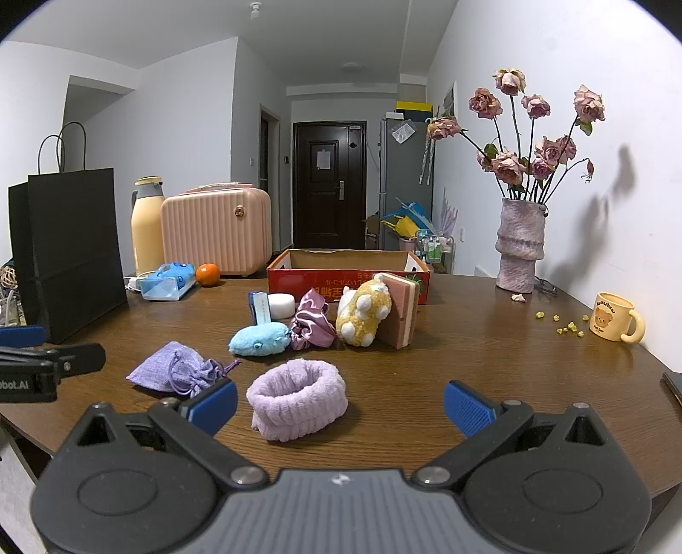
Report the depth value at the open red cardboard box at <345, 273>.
It's 0.624 m away.
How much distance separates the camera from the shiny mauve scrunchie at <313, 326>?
The shiny mauve scrunchie at <313, 326> sits about 0.455 m away.
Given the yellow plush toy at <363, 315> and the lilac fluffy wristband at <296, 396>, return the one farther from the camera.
the yellow plush toy
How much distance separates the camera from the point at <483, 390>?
Looks like 0.363 m.
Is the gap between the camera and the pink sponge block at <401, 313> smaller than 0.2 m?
no
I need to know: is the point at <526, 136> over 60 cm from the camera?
yes
